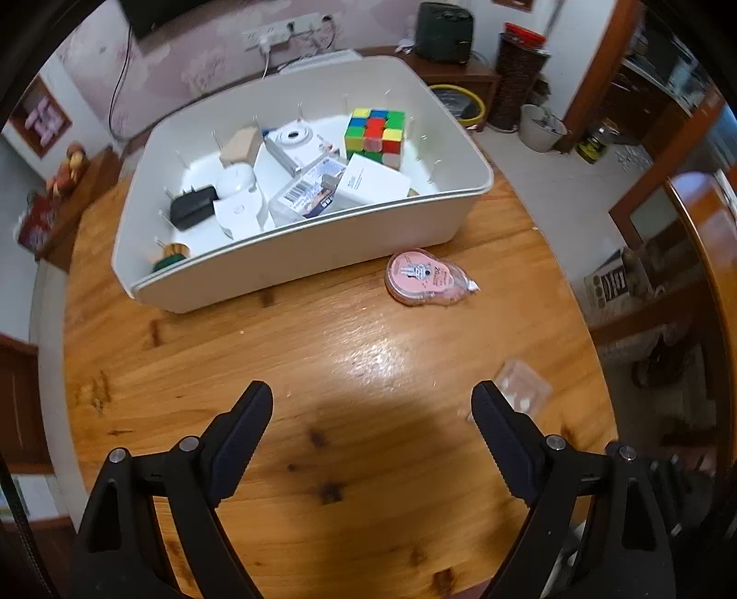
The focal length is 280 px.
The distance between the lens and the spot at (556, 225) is forty inches.
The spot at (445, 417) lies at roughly eight inches from the camera.
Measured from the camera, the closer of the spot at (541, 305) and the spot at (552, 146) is the spot at (541, 305).
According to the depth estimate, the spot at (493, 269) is ten inches from the camera.
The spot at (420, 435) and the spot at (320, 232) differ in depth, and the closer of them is the spot at (320, 232).
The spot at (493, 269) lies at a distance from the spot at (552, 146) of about fifty-seven inches.
